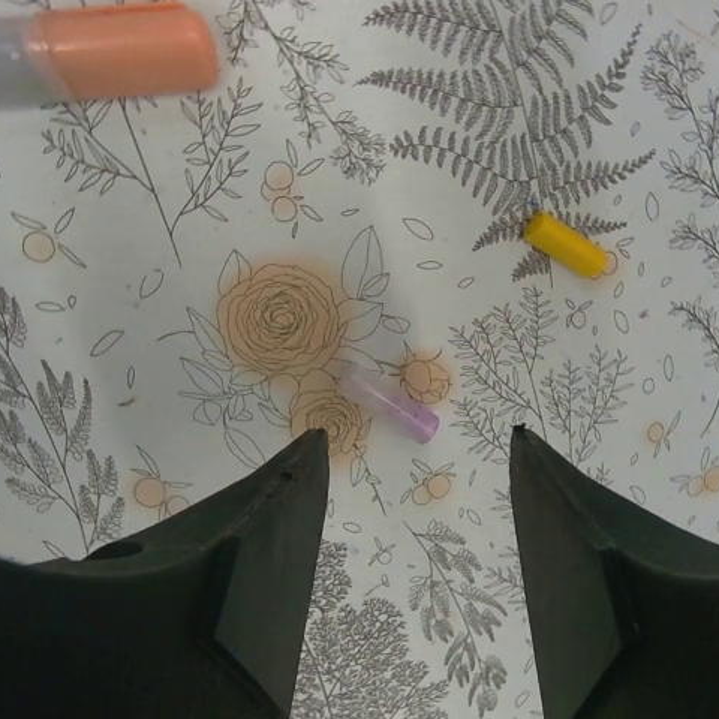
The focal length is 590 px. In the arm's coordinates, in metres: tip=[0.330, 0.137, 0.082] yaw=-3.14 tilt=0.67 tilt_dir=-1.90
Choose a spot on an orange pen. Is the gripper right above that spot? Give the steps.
Orange pen: at (96, 51)
Spot straight below the gripper: (372, 373)
Gap right in the picture ≈ -0.076 m
Gap up in the picture ≈ 0.098 m
Picture right, in the arm's axes = (cos(yaw), sin(yaw)) = (cos(-3.14), sin(-3.14)) = (-1.000, -0.002)
Picture up, in the arm's axes = (-sin(yaw), cos(yaw)) = (0.002, -1.000)
Move = gap right × picture right + gap up × picture up = -0.076 × (-1.000, -0.002) + 0.098 × (0.002, -1.000) = (0.076, -0.098) m
New position = tip + move = (0.330, 0.137) + (0.076, -0.098) = (0.406, 0.039) m
Length of the move = √(0.076² + (-0.098)²) = 0.124 m
Lined up (within 0.02 m)? 0.124 ≥ 0.02, so no
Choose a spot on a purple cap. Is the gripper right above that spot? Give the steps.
Purple cap: at (390, 402)
Spot straight below the gripper: (372, 373)
Gap right in the picture ≈ 0.006 m
Gap up in the picture ≈ -0.011 m
Picture right, in the arm's axes = (cos(yaw), sin(yaw)) = (cos(-3.14), sin(-3.14)) = (-1.000, -0.002)
Picture up, in the arm's axes = (-sin(yaw), cos(yaw)) = (0.002, -1.000)
Move = gap right × picture right + gap up × picture up = 0.006 × (-1.000, -0.002) + (-0.011) × (0.002, -1.000) = (-0.006, 0.011) m
New position = tip + move = (0.330, 0.137) + (-0.006, 0.011) = (0.324, 0.148) m
Length of the move = √((-0.006)² + 0.011²) = 0.013 m
Lined up (within 0.02 m)? 0.013 < 0.02, so yes
